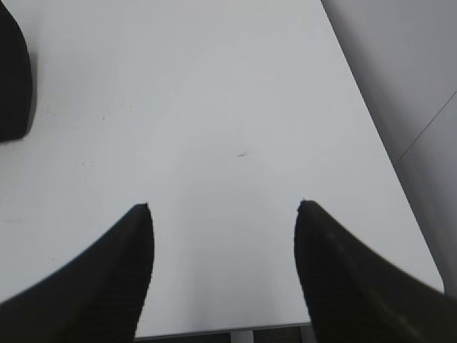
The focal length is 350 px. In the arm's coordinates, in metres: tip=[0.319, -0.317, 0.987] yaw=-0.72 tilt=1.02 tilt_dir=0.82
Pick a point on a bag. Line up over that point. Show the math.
Bag: at (11, 78)
Where the gripper would land: (209, 332)
Offset right in the image ~ -0.219 m
Offset up in the image ~ 0.241 m
Image right, in the arm's axes = (cos(yaw), sin(yaw)) = (cos(-0.72), sin(-0.72)) = (0.752, -0.659)
Image up, in the arm's axes = (-sin(yaw), cos(yaw)) = (0.659, 0.752)
Move = offset right * image right + offset up * image up = -0.219 * (0.752, -0.659) + 0.241 * (0.659, 0.752) = (-0.006, 0.326) m
Target = tip + move = (0.319, -0.317) + (-0.006, 0.326) = (0.313, 0.009) m
Length of the move = sqrt((-0.006)**2 + 0.326**2) = 0.326 m
Lined up to begin with (within 0.02 m)? 0.326 >= 0.02, so no
